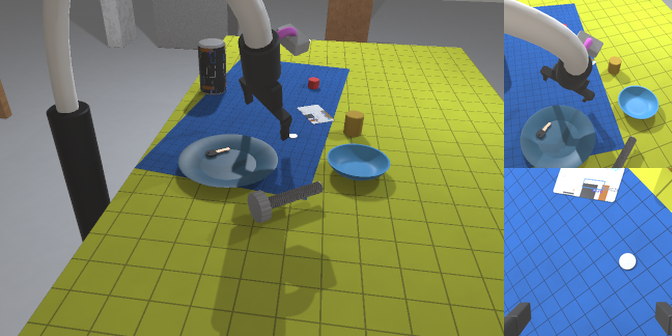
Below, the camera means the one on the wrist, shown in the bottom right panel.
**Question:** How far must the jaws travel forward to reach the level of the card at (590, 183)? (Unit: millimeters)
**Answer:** About 95mm along the axis.

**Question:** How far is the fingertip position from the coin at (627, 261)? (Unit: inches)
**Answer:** That's about 2.8in.

